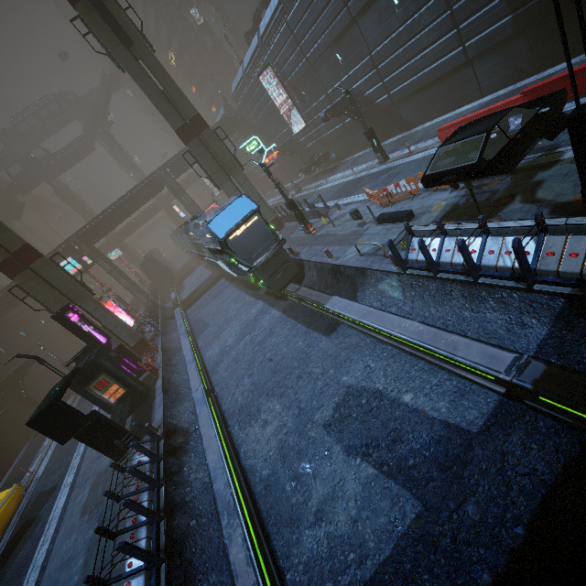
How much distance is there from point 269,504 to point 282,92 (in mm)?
34648

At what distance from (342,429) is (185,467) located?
599 cm

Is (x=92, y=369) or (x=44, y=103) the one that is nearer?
(x=92, y=369)

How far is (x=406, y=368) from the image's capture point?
8.16 meters

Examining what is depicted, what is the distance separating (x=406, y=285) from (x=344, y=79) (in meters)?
22.0

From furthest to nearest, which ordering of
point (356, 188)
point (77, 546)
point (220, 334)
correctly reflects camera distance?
point (356, 188), point (220, 334), point (77, 546)

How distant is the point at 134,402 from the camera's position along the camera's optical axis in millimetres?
15078

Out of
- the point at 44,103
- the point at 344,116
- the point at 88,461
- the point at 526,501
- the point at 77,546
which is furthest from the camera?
the point at 44,103

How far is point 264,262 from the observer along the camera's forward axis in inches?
573

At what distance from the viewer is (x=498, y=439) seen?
5648 mm

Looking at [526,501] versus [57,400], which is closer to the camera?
[526,501]

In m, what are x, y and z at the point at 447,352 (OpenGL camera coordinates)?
(3.62, -1.39, -6.88)

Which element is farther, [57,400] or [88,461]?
[88,461]

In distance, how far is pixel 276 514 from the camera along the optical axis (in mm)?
7340

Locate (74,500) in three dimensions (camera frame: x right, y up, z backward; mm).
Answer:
(-8985, -8532, -12055)

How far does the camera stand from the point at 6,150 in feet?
229

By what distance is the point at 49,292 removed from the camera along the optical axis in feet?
61.9

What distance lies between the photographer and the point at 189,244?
3403cm

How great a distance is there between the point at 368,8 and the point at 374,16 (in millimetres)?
579

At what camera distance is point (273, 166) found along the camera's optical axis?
43.5 meters

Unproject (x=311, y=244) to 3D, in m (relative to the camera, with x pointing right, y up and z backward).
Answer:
(1.10, 2.83, -17.23)

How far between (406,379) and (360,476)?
2.68 meters

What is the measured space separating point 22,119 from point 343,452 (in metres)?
102
